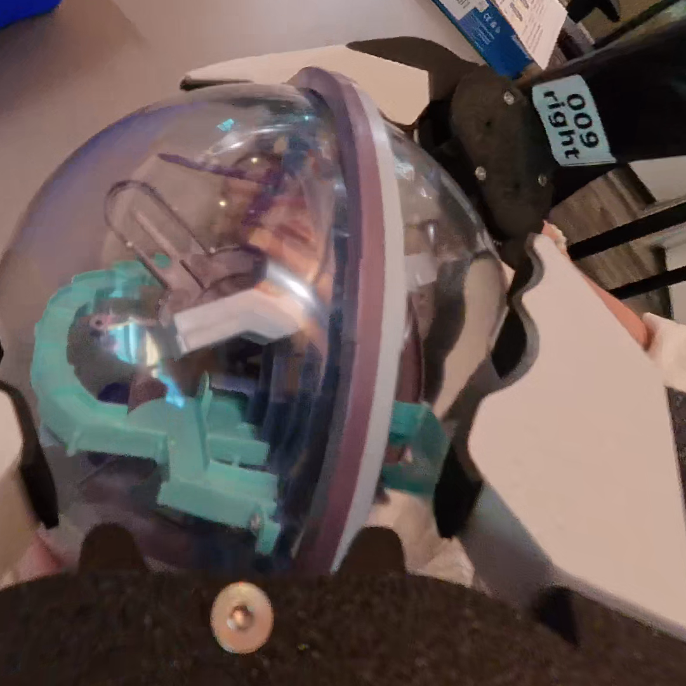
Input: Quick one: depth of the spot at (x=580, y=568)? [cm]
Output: 6.9 cm
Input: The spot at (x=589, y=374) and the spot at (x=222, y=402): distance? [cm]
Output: 6.5 cm
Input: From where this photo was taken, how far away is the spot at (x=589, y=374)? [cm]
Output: 9.4 cm
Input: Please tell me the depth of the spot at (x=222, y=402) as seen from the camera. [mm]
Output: 104 mm
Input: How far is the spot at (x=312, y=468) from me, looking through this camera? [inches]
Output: 3.9 in
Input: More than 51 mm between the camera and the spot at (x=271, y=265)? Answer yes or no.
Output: yes
